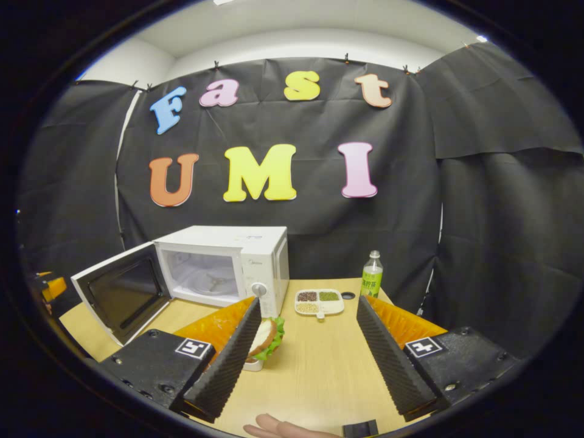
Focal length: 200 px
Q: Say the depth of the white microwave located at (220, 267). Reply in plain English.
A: 77.4cm, roughly.
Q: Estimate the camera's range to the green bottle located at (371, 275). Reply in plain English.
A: It's about 51.7cm away.
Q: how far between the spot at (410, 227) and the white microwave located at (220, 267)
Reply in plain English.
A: approx 89.6cm
